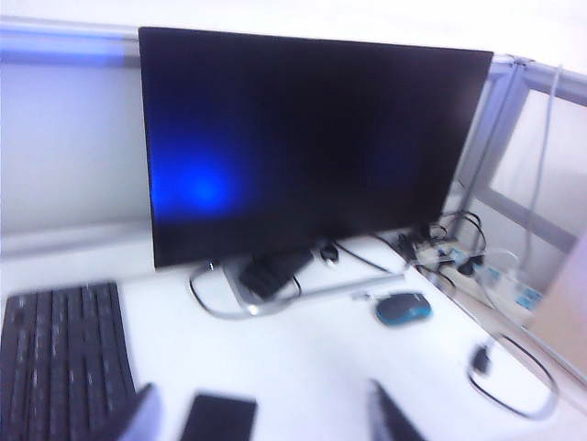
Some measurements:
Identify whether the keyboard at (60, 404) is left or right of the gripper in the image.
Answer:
left
